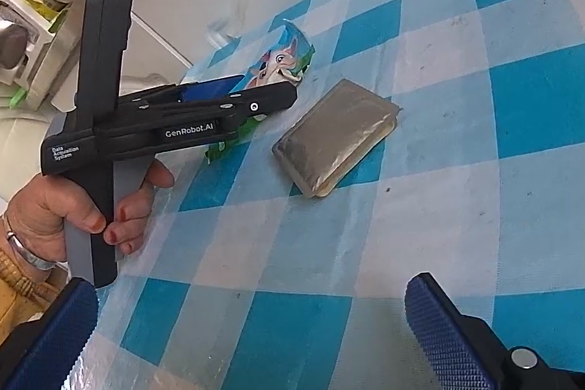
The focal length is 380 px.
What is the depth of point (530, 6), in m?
0.154
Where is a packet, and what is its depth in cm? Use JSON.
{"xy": [281, 60], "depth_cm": 29.0}
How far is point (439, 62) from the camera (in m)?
0.184
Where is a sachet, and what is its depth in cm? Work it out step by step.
Pixel: (336, 144)
Endpoints: (291, 180), (376, 94)
Size in pixels = √((376 - 291)² + (180 - 94)²) = 121 px
True size ≈ 6.4 cm
Depth = focal length × true size / size in pixels = 380 × 6.4 / 121 = 20.1 cm
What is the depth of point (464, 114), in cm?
15.4
